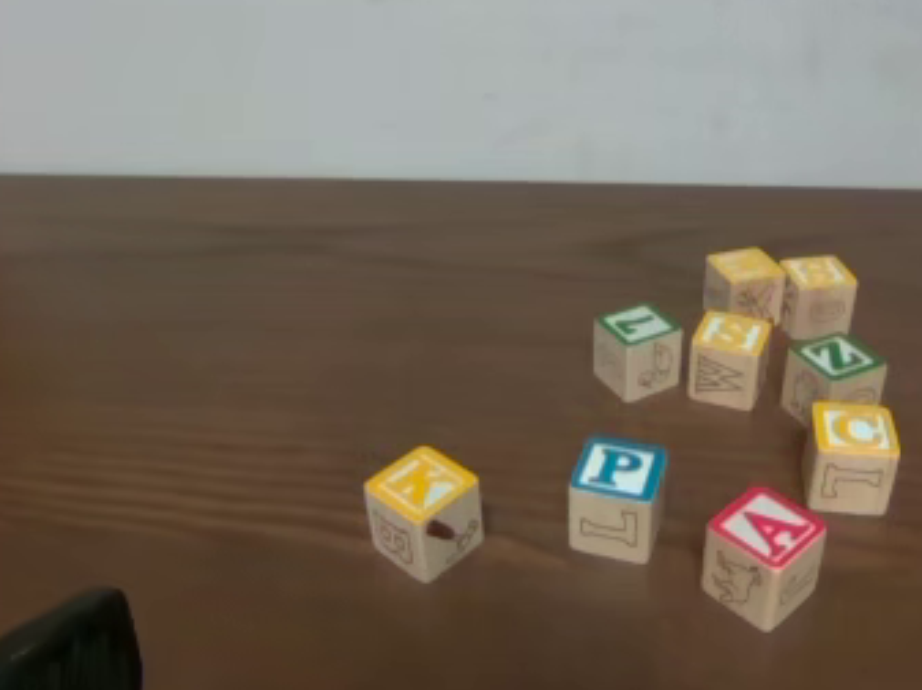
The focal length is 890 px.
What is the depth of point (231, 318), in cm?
47.6
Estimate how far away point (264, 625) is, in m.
0.30
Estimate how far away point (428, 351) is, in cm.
44.3
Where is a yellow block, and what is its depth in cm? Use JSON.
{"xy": [422, 483], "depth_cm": 31.4}
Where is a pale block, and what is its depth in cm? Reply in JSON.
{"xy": [641, 338], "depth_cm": 39.0}
